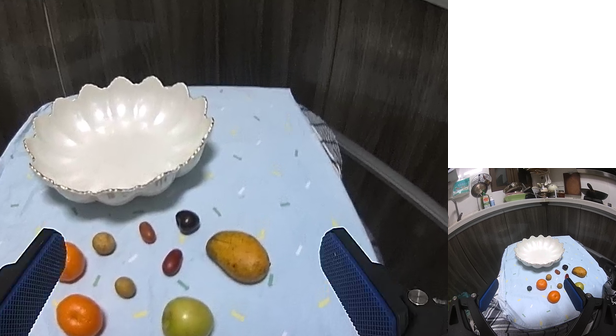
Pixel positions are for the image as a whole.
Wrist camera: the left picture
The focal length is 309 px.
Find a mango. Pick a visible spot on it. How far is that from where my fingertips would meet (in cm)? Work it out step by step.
Where the fingertips would meet: at (194, 225), depth ≈ 12.9 cm
Mango: at (238, 256), depth ≈ 29.8 cm
Ahead = object depth − fingertip depth = 29.8 − 12.9 = 16.9 cm
Right of the fingertips ≈ 4.6 cm
Down from the fingertips ≈ 8.3 cm
Total distance = √(ahead² + right² + down²) = √(16.9² + 4.6² + 8.3²) = 19.4 cm
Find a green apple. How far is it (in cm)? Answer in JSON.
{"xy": [188, 321], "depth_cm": 23.5}
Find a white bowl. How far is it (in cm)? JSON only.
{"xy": [118, 143], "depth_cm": 50.3}
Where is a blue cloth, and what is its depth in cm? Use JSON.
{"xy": [267, 176], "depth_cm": 43.3}
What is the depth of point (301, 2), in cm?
54.3
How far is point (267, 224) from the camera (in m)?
0.365
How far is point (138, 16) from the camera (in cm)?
68.8
